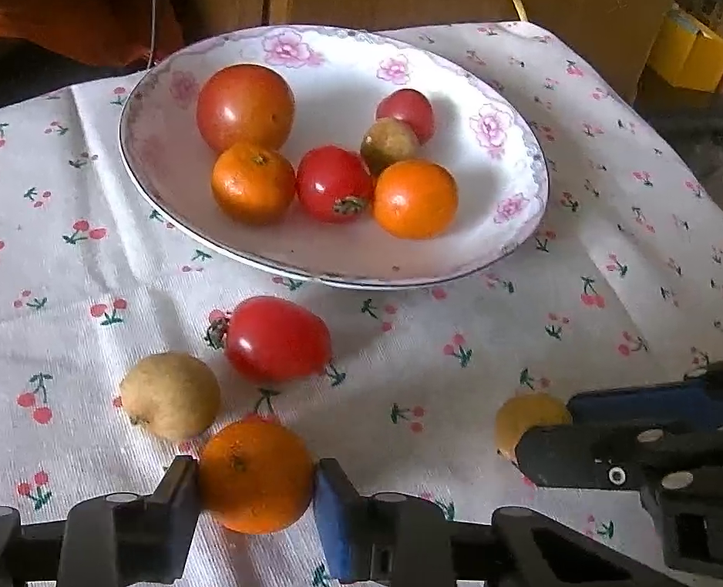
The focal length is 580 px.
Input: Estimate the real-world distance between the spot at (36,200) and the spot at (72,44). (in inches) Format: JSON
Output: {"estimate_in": 6.7}
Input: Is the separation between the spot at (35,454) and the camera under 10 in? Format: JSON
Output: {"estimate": true}
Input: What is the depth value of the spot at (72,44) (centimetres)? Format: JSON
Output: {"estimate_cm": 32.6}
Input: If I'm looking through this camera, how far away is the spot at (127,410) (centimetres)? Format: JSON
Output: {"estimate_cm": 15.9}
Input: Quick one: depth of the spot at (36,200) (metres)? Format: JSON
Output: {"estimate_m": 0.225}
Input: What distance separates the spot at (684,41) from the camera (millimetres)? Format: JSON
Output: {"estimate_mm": 828}
